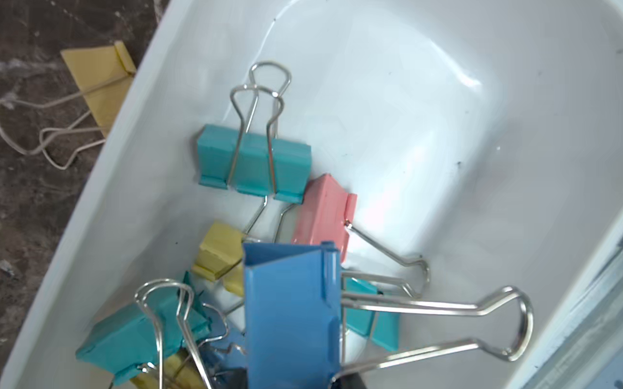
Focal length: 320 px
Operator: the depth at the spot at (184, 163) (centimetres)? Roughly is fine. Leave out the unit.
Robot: 15
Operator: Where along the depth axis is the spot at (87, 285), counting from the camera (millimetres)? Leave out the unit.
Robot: 115
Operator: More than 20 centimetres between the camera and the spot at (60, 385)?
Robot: no
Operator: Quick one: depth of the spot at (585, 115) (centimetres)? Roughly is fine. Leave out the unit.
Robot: 13
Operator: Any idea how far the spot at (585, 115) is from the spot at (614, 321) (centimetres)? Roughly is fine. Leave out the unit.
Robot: 14
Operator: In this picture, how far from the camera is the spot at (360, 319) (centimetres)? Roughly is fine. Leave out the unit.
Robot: 16
